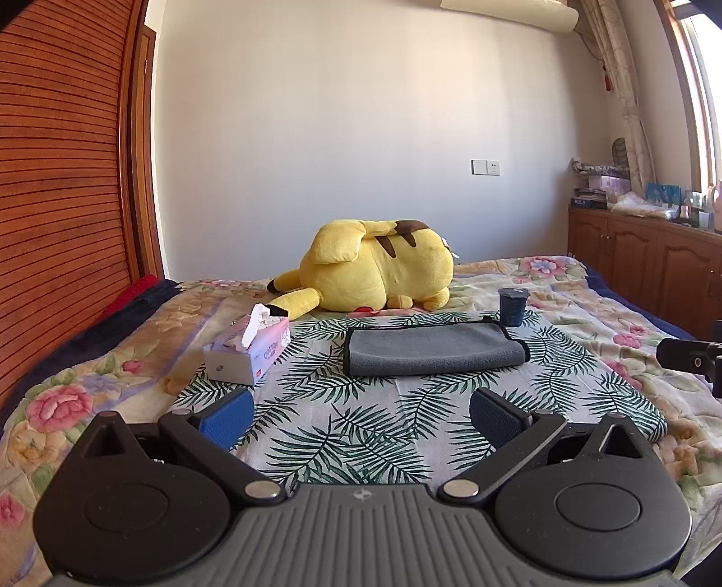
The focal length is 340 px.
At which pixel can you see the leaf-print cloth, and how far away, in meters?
(361, 434), 0.357 meters

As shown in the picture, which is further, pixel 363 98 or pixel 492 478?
pixel 363 98

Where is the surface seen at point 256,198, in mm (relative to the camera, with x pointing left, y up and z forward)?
(572, 608, 1660)

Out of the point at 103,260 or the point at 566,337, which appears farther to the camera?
the point at 103,260

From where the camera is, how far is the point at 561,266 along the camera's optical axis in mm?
1024

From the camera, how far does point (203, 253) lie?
174.4cm

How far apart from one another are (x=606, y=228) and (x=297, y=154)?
5.488ft

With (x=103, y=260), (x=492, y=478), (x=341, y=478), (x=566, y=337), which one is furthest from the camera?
(x=103, y=260)

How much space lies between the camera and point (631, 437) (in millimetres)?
67

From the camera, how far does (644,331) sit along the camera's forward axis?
22.85 inches

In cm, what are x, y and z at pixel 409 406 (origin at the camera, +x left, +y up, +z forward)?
(-5.7, -11.6, 40.6)

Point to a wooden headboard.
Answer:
[59, 181]

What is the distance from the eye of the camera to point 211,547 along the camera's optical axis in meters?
0.042

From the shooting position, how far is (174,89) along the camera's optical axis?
1393 mm

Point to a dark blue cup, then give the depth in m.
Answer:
(512,307), 0.612 m

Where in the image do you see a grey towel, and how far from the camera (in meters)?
(433, 349), 0.532 meters

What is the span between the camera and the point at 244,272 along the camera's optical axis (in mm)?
1793

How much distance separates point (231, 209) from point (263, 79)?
75.6cm

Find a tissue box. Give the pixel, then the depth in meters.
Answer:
[248,350], 0.448 meters

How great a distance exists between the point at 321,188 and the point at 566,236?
4.859 feet

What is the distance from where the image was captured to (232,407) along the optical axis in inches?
4.59

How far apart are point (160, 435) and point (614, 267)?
6.118 feet

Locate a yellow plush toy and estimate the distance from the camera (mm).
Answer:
(379, 278), 783 mm
